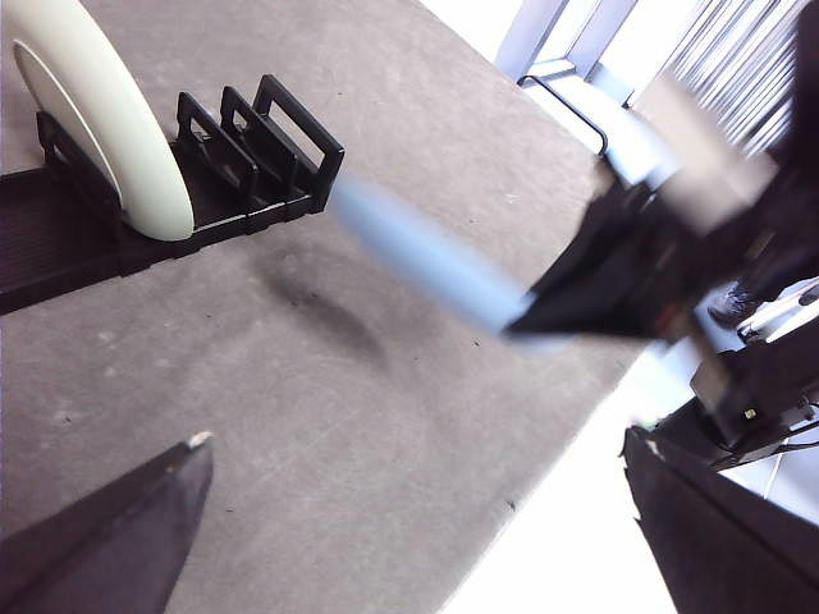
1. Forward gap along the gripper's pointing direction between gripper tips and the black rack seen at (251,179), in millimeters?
407
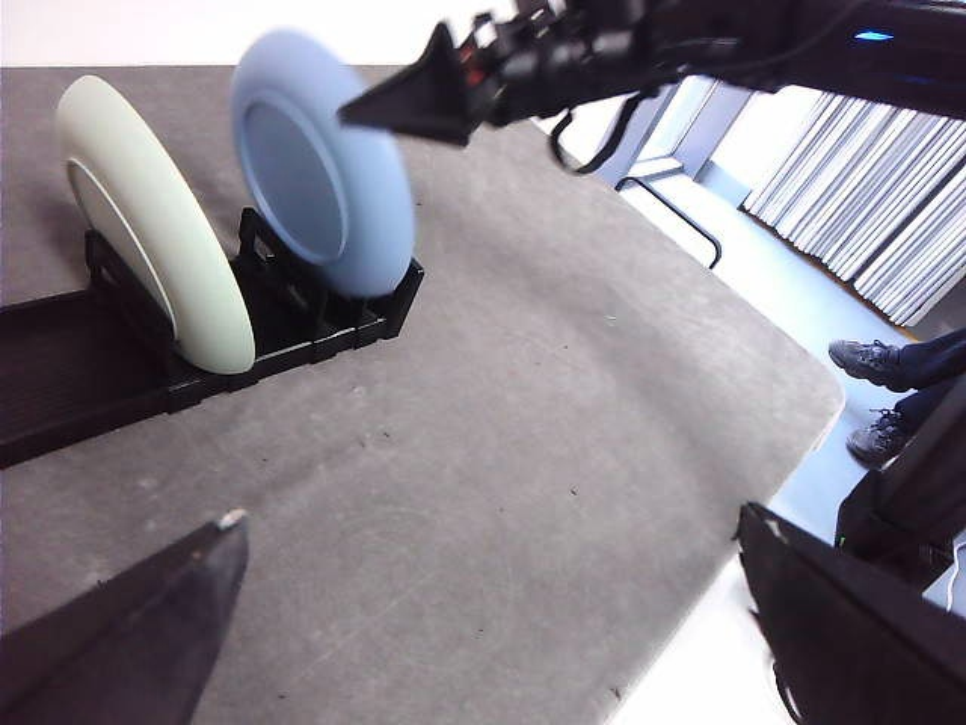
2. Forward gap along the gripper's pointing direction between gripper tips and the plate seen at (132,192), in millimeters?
262
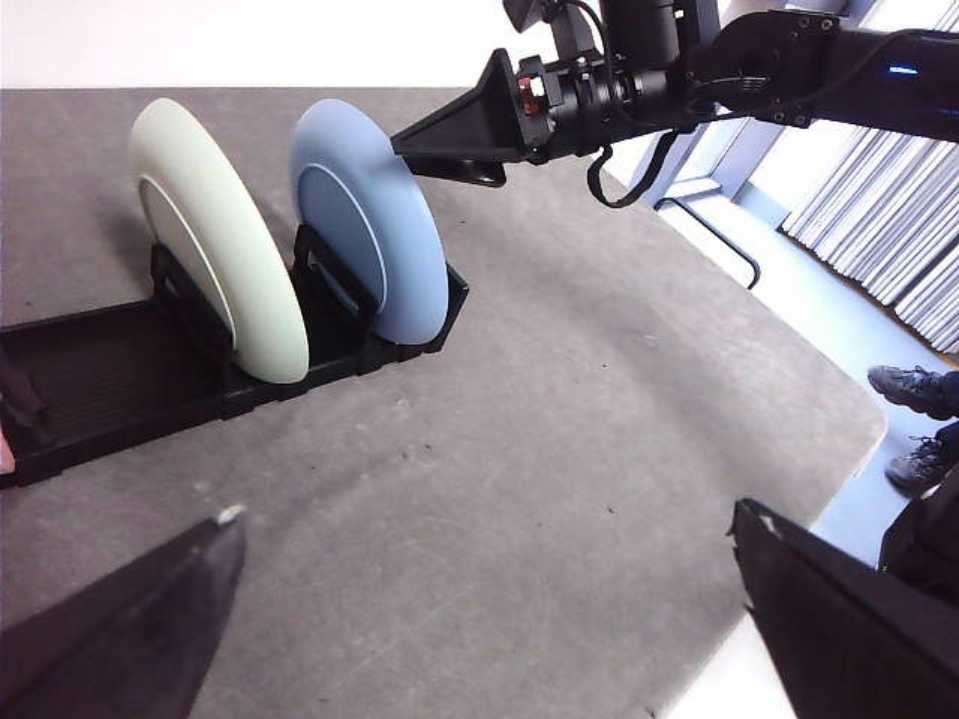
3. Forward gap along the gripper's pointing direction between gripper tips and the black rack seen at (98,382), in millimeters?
328
